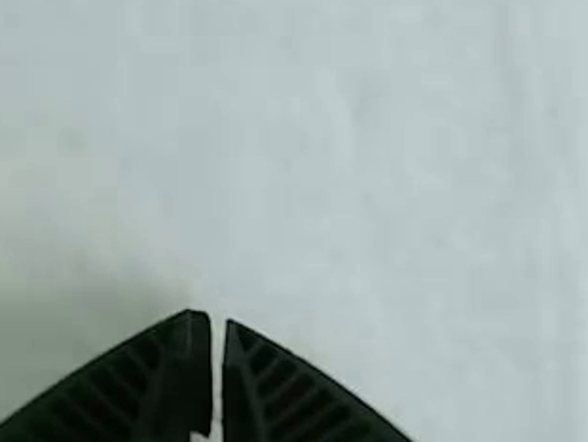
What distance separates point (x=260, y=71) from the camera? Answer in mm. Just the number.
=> 143
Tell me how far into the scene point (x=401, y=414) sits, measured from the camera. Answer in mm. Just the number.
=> 139
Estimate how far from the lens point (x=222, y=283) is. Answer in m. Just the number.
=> 0.139
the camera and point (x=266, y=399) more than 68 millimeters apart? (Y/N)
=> Y
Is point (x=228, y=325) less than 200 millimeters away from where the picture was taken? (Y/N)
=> Y
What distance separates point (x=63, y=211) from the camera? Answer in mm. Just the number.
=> 138
